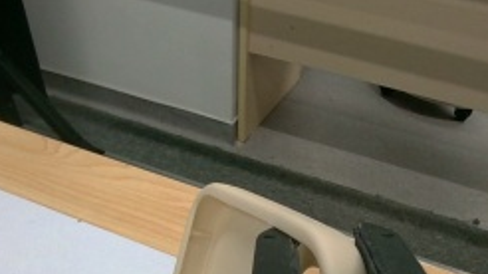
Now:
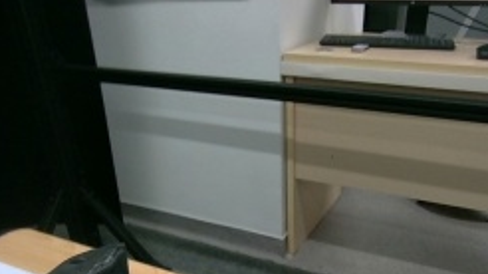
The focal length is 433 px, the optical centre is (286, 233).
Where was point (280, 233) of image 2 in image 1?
[230, 117]
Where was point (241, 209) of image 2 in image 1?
[185, 86]
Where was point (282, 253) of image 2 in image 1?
[231, 140]
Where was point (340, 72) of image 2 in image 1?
out of view
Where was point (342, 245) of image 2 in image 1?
[297, 135]
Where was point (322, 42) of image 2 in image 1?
out of view
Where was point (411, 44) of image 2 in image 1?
out of view
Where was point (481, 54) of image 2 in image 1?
out of view
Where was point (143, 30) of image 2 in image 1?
out of view
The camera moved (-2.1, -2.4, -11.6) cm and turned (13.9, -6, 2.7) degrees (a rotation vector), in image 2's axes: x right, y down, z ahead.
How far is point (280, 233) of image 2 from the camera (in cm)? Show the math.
In image 1: (230, 117)
Lens distortion: small
Corrected for the turn = (230, 117) rotated by (-13.9, 6, -2.7) degrees = (274, 227)
Shift in x = 274 - 280 = -6 px, too small to triangulate
Depth ≈ 166.3 cm
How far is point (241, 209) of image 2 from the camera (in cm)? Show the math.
In image 1: (185, 86)
Lens distortion: small
Corrected for the turn = (185, 86) rotated by (-13.9, 6, -2.7) degrees = (232, 201)
Shift in x = 232 - 241 = -9 px, too small to triangulate
Depth ≈ 169.1 cm
